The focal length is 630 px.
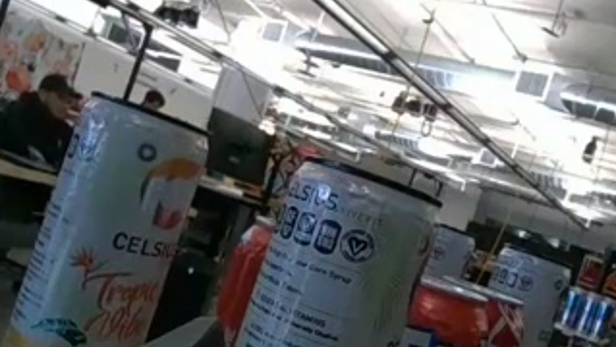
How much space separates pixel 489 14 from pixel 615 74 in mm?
1037

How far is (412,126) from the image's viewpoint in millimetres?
5110

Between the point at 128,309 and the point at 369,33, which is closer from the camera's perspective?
the point at 128,309

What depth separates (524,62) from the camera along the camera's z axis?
4829mm

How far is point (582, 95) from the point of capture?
4.532 m

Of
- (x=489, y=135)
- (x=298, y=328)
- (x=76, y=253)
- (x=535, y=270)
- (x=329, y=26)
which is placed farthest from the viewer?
(x=329, y=26)

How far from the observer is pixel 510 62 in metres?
4.875

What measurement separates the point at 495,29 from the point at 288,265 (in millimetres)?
4644

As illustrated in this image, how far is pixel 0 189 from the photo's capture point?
3329 mm

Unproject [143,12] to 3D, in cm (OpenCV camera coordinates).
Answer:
(-118.0, -117.7, 502.4)

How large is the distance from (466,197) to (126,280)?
480.8cm

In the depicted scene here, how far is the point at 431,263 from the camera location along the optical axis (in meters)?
0.477

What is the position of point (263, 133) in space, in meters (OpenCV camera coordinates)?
(-0.300, -0.278, 4.717)

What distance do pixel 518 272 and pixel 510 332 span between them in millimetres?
91

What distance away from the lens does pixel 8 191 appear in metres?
3.362

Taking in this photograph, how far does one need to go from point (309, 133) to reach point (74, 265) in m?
5.021

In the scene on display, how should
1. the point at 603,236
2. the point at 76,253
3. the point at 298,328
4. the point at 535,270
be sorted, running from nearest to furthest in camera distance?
the point at 298,328
the point at 76,253
the point at 535,270
the point at 603,236

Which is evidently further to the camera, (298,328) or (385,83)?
(385,83)

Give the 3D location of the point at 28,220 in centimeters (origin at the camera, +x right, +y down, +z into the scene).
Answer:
(-141.8, 25.6, 346.3)

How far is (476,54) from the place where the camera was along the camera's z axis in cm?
498.9

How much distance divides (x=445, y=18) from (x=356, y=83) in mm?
912

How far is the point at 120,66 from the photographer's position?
5.132 meters

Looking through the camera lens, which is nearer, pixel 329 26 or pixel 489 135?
pixel 489 135
